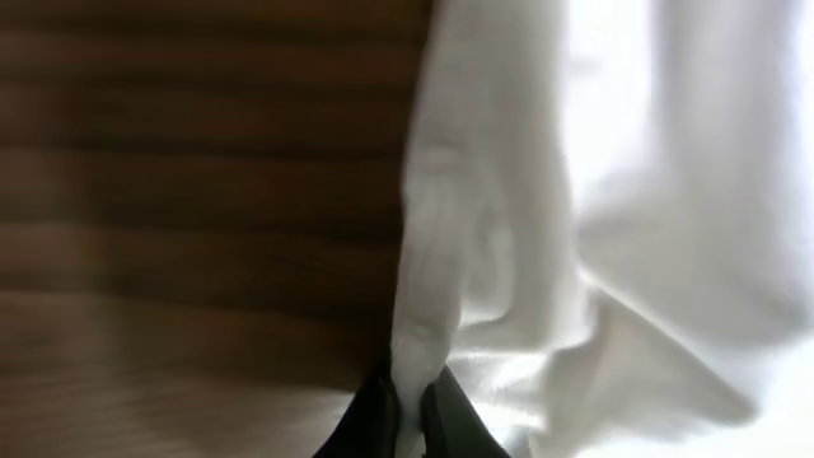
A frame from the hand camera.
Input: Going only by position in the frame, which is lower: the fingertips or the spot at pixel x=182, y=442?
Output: the spot at pixel x=182, y=442
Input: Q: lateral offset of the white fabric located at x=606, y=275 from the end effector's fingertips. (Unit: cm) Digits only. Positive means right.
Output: 5.1
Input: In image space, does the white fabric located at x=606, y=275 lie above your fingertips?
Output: yes
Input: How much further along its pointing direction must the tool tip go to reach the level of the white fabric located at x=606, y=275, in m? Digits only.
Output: 0.019
